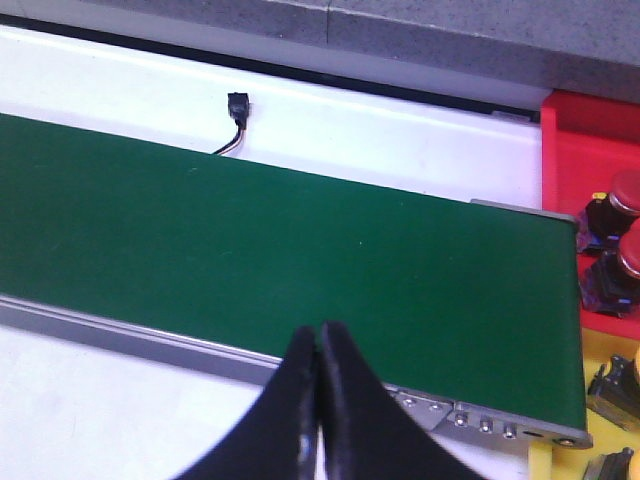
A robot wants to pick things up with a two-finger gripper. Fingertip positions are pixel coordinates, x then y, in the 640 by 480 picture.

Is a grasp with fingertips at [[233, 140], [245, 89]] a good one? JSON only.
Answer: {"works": false, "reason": "blocked"}

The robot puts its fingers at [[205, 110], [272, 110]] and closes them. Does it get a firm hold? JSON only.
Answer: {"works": true}

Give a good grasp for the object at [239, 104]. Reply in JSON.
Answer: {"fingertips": [[207, 112], [270, 108]]}

